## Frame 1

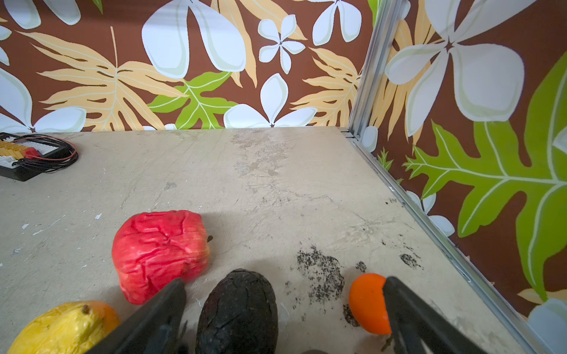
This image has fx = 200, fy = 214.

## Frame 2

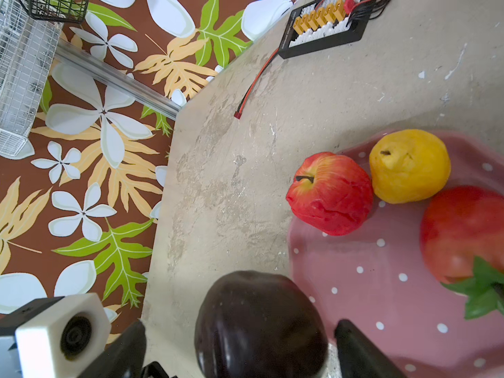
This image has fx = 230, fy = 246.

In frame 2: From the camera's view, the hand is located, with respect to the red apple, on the left.
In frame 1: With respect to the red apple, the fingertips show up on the right side of the frame.
